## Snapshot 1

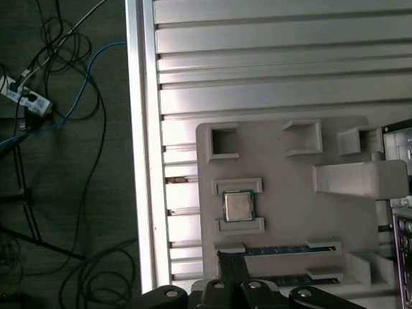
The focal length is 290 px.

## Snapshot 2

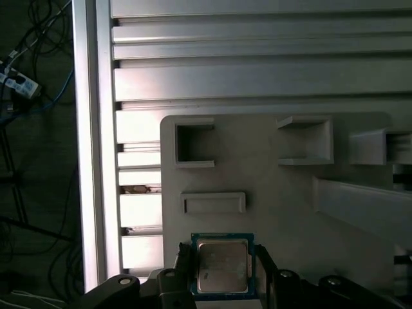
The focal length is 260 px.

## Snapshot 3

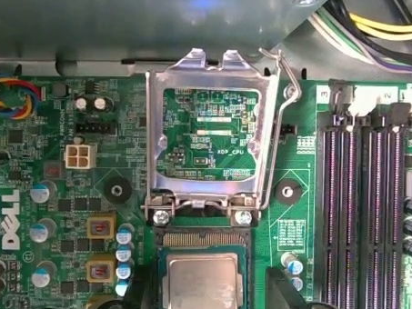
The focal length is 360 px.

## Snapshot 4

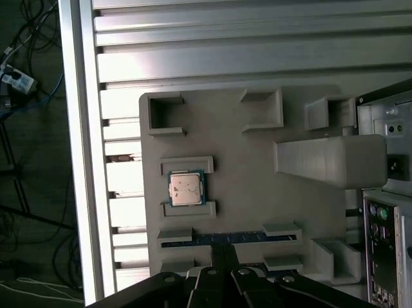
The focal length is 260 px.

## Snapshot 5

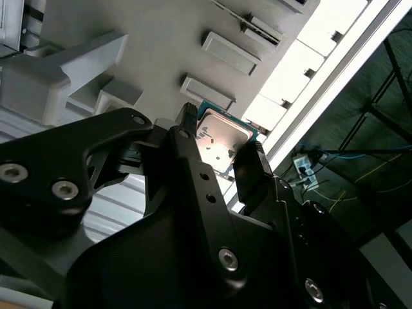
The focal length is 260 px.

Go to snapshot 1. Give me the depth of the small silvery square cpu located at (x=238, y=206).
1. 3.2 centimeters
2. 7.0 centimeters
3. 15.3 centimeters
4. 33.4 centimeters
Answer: 4
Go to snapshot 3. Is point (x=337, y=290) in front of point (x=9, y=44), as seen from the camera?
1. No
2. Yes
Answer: 1
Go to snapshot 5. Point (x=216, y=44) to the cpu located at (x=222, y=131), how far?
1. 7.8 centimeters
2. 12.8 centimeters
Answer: 2
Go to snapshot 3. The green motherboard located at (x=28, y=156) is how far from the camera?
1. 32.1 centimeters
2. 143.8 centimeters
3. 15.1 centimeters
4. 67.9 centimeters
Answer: 3
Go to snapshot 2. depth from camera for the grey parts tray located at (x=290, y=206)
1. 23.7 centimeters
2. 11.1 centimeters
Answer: 1
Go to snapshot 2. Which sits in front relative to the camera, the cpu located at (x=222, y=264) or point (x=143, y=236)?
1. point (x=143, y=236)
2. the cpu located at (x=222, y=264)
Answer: 2
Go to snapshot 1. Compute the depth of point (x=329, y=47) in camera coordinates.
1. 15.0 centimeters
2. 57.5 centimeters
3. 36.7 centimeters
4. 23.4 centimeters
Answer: 3
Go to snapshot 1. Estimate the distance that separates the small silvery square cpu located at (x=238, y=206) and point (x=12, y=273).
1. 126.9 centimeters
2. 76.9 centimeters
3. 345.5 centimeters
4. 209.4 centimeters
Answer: 1
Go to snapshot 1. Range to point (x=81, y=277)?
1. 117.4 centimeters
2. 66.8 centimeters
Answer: 1
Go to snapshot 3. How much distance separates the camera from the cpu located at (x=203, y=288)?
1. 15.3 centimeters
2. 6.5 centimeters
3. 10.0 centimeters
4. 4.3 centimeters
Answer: 1
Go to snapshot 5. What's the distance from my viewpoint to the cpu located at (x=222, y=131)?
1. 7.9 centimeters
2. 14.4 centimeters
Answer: 2
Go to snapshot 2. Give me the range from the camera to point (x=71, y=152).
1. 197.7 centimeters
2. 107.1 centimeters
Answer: 2
